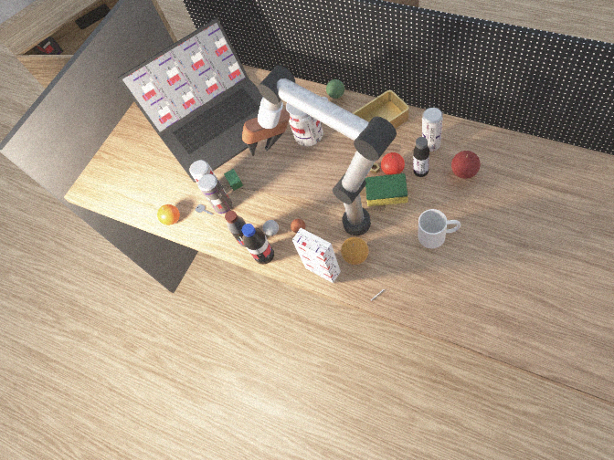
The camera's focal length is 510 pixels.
**Question:** The can at pixel <432, 127> — depth? No need to be exact. Reply in plain English.
**Answer:** The distance from the camera to the can at pixel <432, 127> comes out to 1.3 metres.

**Question:** How far do you reckon the laptop at pixel <196, 97> is from the can at pixel <432, 127>? No need to be exact. Reply in plain English.
**Answer:** Going straight from the laptop at pixel <196, 97> to the can at pixel <432, 127> covers 0.7 metres.

**Question:** the box at pixel <317, 255> further from lens than the surface at <395, 403>
Answer yes or no.
**Answer:** No.

**Question:** Looking at this photo, what's the depth of the laptop at pixel <196, 97>? No need to be exact. Reply in plain English.
**Answer:** The laptop at pixel <196, 97> appears at a camera distance of 1.6 metres.

**Question:** How far does the surface at <354, 222> lie from the point of view of this shot? No need to be exact. Reply in plain English.
**Answer:** In camera coordinates, the surface at <354, 222> has a depth of 1.3 metres.

**Question:** Depth reading at the sponge at pixel <386, 190>? No need to be exact. Reply in plain English.
**Answer:** The z-distance from the camera to the sponge at pixel <386, 190> is 1.4 metres.

**Question:** Tell me how far into the scene the surface at <271, 163> sits, measured from the camera. No need to be exact. Reply in plain English.
**Answer:** The distance from the camera to the surface at <271, 163> is 1.5 metres.

